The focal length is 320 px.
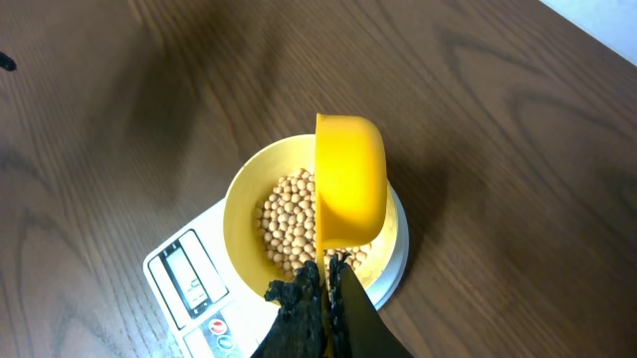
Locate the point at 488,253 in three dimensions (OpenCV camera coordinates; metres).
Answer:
(0.146, 0.064, 0.272)

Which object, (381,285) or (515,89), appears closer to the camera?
(381,285)

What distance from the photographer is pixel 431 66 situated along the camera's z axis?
1.083ft

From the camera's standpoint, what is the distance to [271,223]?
0.813 feet

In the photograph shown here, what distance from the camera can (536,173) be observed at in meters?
0.287

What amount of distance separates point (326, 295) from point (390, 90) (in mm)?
283

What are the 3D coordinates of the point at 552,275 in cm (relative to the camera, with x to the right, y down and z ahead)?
(19.4, 8.1, 26.2)

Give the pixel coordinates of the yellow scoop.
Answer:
[347,179]

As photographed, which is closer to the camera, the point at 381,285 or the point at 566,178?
the point at 381,285

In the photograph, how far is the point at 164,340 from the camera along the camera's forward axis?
0.925ft

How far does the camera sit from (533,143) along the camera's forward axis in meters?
0.295

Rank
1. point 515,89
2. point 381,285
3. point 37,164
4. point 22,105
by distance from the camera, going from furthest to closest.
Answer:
1. point 22,105
2. point 37,164
3. point 515,89
4. point 381,285

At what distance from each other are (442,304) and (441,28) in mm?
277

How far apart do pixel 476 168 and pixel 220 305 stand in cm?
25.4

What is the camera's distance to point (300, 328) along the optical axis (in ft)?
0.215

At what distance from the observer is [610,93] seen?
30.0cm

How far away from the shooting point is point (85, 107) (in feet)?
1.206
